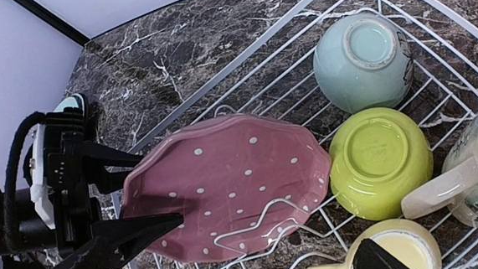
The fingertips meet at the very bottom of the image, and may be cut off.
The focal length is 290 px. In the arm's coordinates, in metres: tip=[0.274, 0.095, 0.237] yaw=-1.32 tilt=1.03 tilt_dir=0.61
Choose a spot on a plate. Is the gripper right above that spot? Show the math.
Plate: at (223, 184)
Where the gripper would land: (342, 249)
Gap right in the picture ~ -0.070 m
Gap up in the picture ~ 0.059 m
Picture right, in the arm's axes = (cos(yaw), sin(yaw)) = (cos(-1.32), sin(-1.32)) = (0.248, -0.969)
Picture up, in the arm's axes = (-sin(yaw), cos(yaw)) = (0.969, 0.248)
Move = gap right * picture right + gap up * picture up = -0.070 * (0.248, -0.969) + 0.059 * (0.969, 0.248) = (0.040, 0.082) m
Target = tip + move = (0.274, 0.095) + (0.040, 0.082) = (0.314, 0.177) m
Length of the move = sqrt(0.040**2 + 0.082**2) = 0.091 m
Lined up (within 0.02 m)? 0.091 >= 0.02, so no
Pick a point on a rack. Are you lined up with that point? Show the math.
Rack: at (251, 50)
Where the gripper would land: (342, 249)
Gap right in the picture ~ -0.096 m
Gap up in the picture ~ 0.300 m
Picture right, in the arm's axes = (cos(yaw), sin(yaw)) = (cos(-1.32), sin(-1.32)) = (0.248, -0.969)
Picture up, in the arm's axes = (-sin(yaw), cos(yaw)) = (0.969, 0.248)
Move = gap right * picture right + gap up * picture up = -0.096 * (0.248, -0.969) + 0.300 * (0.969, 0.248) = (0.267, 0.167) m
Target = tip + move = (0.274, 0.095) + (0.267, 0.167) = (0.541, 0.262) m
Length of the move = sqrt(0.267**2 + 0.167**2) = 0.315 m
Lined up (within 0.02 m)? 0.315 >= 0.02, so no
